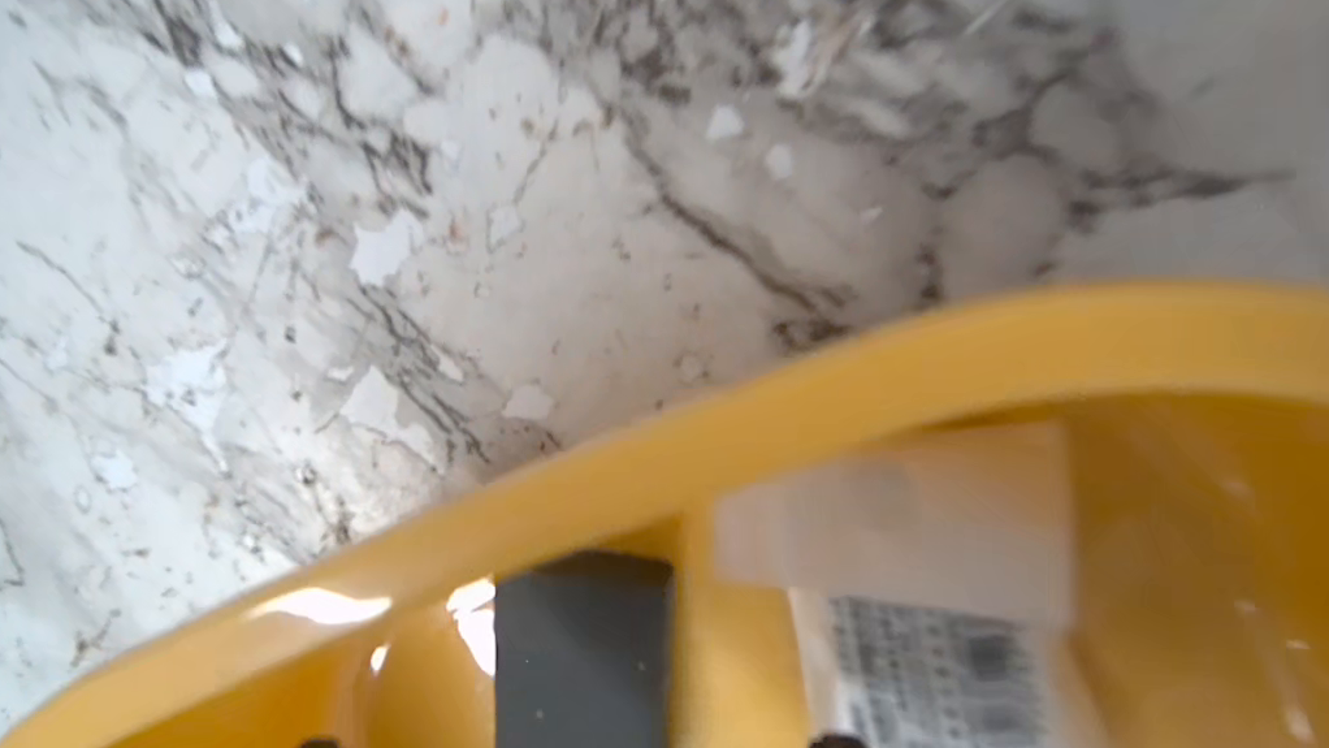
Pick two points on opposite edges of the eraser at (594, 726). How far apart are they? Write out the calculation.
Physical size ≈ 2.5 cm
Opposite edges: (496, 727), (673, 726)
Size in pixels = √((673 − 496)² + (727 − 726)²) = 177 px
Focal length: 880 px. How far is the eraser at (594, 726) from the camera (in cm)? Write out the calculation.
Depth = focal length × physical size ÷ size in pixels = 880 × 2.5 ÷ 177 = 12.4 cm
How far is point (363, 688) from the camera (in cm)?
14.3
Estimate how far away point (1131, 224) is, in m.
0.108
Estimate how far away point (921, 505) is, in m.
0.103
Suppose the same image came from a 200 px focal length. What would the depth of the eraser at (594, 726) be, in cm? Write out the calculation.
Depth = focal length × physical size ÷ size in pixels = 200 × 2.5 ÷ 177 = 2.8 cm
